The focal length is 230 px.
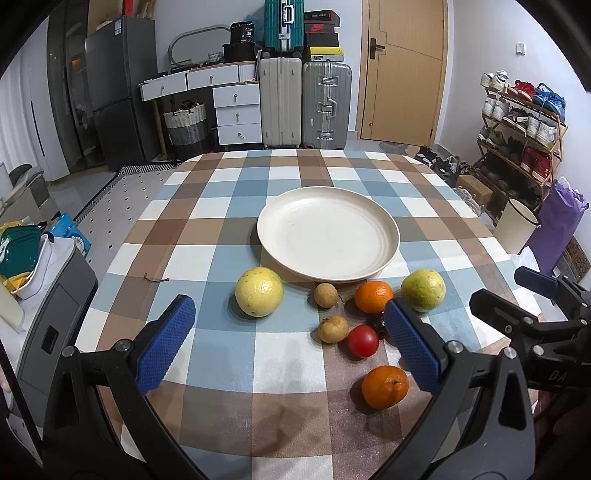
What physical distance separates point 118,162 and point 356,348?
2778 mm

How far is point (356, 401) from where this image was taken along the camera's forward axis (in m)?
0.155

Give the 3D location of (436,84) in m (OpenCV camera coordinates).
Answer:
(1.741, -1.735, 1.826)

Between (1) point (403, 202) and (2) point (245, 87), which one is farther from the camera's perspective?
(2) point (245, 87)

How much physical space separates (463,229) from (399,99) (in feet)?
7.960

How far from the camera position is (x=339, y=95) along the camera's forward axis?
1500mm

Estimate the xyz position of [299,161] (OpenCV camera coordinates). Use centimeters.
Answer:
(2.5, -16.9, 53.7)

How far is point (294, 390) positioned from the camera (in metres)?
0.168

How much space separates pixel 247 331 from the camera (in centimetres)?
21.6

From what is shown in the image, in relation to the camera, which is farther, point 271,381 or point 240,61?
point 240,61

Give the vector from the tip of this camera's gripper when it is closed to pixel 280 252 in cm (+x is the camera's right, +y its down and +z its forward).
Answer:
(-1.0, -0.7, 16.5)

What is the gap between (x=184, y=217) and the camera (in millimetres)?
367

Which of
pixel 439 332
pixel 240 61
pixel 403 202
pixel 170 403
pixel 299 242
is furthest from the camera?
pixel 240 61

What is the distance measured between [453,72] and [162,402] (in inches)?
131.04

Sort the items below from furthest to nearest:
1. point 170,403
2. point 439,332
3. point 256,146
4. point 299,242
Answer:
point 256,146 → point 299,242 → point 439,332 → point 170,403

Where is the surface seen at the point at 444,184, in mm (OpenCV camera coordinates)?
(409, -123, 487)

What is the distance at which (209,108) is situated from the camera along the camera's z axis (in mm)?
1802

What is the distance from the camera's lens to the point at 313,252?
0.977 ft

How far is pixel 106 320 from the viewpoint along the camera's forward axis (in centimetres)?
20.3

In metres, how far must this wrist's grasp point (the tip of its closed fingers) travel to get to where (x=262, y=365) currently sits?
0.110

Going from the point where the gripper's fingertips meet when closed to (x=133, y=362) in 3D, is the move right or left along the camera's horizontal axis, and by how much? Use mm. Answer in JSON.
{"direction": "left", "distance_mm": 53}

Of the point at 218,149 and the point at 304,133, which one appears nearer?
the point at 304,133

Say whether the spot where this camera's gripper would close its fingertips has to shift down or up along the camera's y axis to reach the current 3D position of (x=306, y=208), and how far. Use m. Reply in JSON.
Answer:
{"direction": "up", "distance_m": 0.071}

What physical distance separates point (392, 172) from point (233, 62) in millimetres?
1593

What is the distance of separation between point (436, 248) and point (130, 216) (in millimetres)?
1610

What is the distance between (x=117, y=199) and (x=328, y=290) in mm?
1907

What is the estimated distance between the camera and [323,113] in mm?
1601
